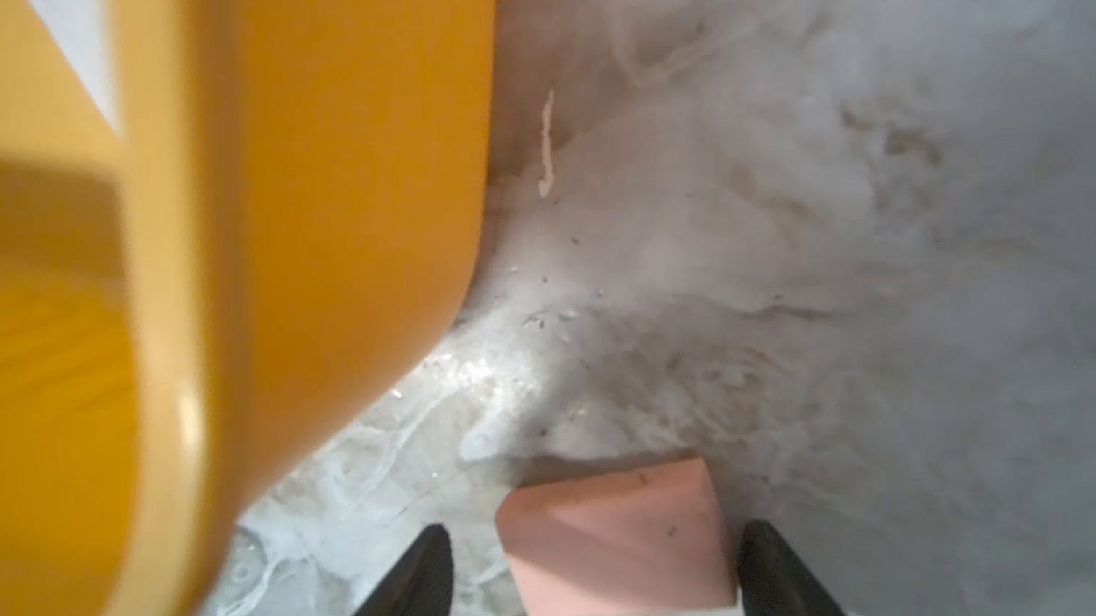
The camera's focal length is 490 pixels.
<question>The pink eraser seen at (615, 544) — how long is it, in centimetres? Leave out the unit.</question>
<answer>4</answer>
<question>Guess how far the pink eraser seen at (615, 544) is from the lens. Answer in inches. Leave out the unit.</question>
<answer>4</answer>
